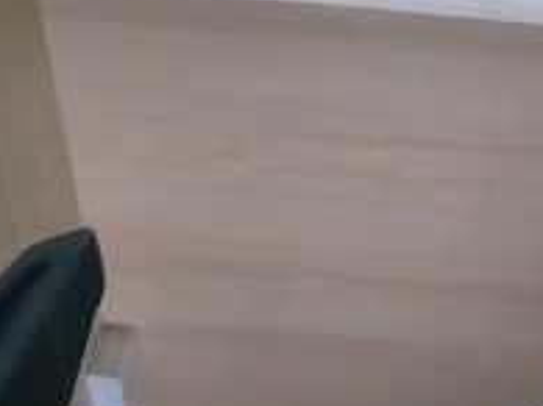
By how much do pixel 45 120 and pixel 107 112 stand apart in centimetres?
5.6

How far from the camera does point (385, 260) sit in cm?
98.8

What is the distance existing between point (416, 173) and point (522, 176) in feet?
0.341

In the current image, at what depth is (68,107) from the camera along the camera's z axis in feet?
2.960

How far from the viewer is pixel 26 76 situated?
2.717 feet

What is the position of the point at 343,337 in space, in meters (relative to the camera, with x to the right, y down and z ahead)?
(0.086, 0.162, 1.082)

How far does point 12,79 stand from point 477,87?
15.57 inches

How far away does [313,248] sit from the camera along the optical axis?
0.991 metres

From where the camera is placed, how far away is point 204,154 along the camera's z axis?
0.919 meters

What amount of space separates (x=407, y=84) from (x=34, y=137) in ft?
1.089

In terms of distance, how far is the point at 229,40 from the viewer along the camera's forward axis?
32.78 inches

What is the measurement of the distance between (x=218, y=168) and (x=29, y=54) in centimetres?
20.4

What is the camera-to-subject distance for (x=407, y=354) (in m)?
1.089

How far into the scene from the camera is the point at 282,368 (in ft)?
3.710

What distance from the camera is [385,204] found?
3.070 ft

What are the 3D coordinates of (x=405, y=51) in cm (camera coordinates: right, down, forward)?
(11.8, -13.0, 81.8)

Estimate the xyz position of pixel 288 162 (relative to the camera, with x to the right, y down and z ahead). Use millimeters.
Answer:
(18, -36, 915)
